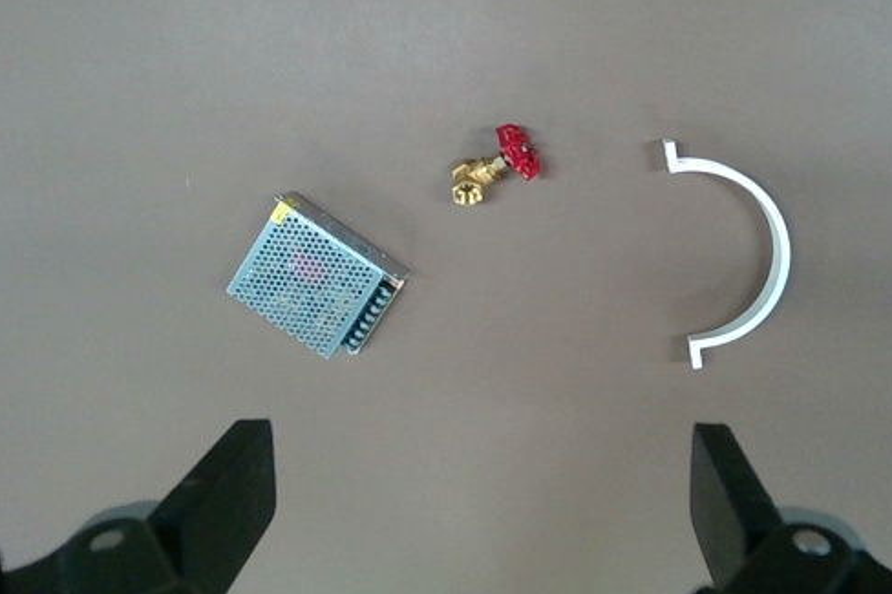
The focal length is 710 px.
The red valve @ x=518, y=154 — how much sideways and how much up or down to line up in mm? Roughly is fine. Use a full sentence.
Aligning the claw with the red valve @ x=518, y=154 in the gripper's own frame takes 3 millimeters right and 58 millimeters up.
With 200 millimeters more along my pointing direction, would I still be short of the red valve @ x=518, y=154? True or false?
true
